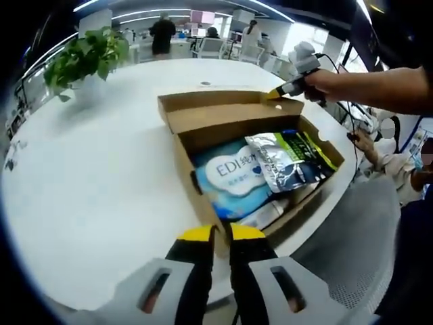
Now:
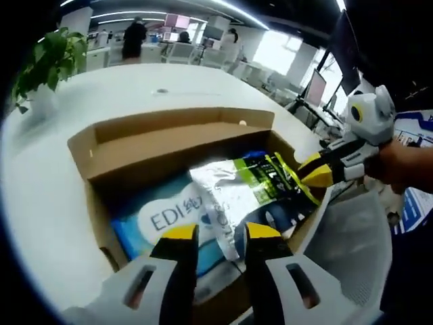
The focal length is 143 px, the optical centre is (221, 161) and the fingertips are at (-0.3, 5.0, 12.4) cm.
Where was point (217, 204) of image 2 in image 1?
[264, 158]
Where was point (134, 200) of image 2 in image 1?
[203, 155]
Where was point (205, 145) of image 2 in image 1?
[253, 120]
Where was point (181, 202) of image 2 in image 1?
[238, 158]
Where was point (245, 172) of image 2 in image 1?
[282, 141]
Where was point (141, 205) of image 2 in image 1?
[208, 158]
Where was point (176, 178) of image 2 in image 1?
[233, 142]
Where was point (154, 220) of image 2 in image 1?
[219, 169]
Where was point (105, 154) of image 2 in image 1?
[183, 118]
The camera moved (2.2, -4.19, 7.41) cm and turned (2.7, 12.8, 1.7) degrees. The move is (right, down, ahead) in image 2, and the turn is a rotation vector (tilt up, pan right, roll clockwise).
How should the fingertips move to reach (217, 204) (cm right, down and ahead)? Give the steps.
Match in image 1: (264, 158)
Lens distortion: small
Without the rotation = (264, 158) rotated by (-2.7, -12.8, -1.7) degrees = (231, 164)
Shift in y = 164 − 204 = -40 px
Pixels from centre = 164 − 161 = 3 px
Depth = (focal length × move down − pixels from centre × move ahead) / shift = (143 × (-4.19) − 3 × 7.41) / (-40) = (-599.17 − 22.23) / (-40) = -621.4 / (-40) = 15.5 cm
Right of the camera = (x − centre x) × depth / focal length = (217 − 221) × 15.5 / 143 = -0.4 cm
Down from the camera = (y − centre y) × depth / focal length = (204 − 161) × 15.5 / 143 = 4.7 cm
From the fingertips = (right, down, depth) − fingertips = (-0.4, 4.7, 15.5) − (-0.3, 5.0, 12.4) = (-0.1, -0.3, 3.1) cm
Would the fingertips close on that exact spot? no
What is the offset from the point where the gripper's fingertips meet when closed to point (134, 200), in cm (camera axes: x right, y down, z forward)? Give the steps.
Match in image 1: (203, 155)
Lens distortion: too large to triangulate
Depth by eye ≈ 13.9 cm
Right of the camera ≈ -10.0 cm
Down from the camera ≈ 4.4 cm
From the fingertips = (right, down, depth) − fingertips = (-10.0, 4.4, 13.9) − (-0.3, 5.0, 12.4) = (-9.7, -0.6, 1.5) cm
Would the fingertips close on that exact spot? no
